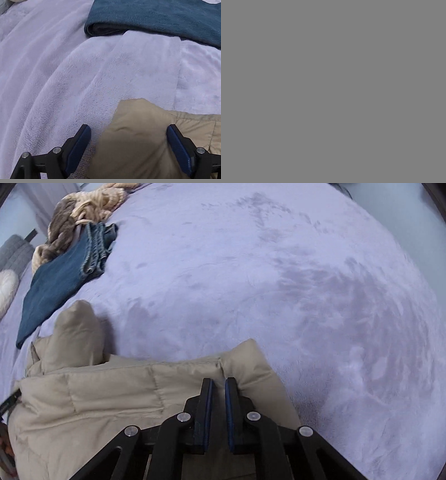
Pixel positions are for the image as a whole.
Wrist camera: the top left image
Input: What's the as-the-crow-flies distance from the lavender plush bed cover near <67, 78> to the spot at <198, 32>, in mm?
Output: 250 mm
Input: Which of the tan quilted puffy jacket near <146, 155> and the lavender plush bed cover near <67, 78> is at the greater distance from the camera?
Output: the lavender plush bed cover
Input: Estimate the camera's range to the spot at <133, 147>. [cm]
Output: 9.5 cm
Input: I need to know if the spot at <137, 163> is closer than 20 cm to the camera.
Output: yes
